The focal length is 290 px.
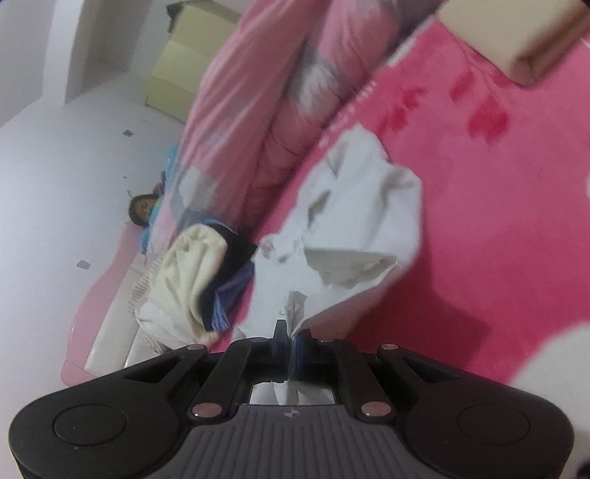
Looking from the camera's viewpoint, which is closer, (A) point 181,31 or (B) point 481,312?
(B) point 481,312

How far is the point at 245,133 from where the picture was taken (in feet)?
2.25

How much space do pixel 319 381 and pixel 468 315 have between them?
12.2cm

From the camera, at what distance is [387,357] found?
8.4cm

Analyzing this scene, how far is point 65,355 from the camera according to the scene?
3.481 feet

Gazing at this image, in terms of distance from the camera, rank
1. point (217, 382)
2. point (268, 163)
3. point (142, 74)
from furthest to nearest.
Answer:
point (142, 74), point (268, 163), point (217, 382)

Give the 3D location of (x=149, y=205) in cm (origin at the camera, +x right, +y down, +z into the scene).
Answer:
(-84.9, -20.9, 154.4)

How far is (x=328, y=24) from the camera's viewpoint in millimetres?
547

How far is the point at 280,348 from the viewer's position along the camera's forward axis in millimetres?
102

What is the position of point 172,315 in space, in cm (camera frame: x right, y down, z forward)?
(-32.8, 19.9, 70.7)

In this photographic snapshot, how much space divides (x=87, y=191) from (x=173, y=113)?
1129 millimetres

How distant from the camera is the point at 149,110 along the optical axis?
2.28m

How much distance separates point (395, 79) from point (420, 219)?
369mm

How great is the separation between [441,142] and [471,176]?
8.3 centimetres

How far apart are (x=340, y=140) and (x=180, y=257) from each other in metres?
0.54

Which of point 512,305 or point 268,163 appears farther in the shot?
point 268,163

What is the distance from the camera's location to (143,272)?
148.0cm

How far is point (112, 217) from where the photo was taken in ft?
5.33

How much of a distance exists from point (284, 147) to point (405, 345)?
644 mm

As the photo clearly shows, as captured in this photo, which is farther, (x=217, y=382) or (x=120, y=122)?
(x=120, y=122)

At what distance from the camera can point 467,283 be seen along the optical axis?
17.3 cm

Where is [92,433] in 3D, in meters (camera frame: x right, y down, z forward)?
(-0.043, 0.040, 0.039)

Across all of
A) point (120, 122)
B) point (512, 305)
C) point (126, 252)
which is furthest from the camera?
point (120, 122)
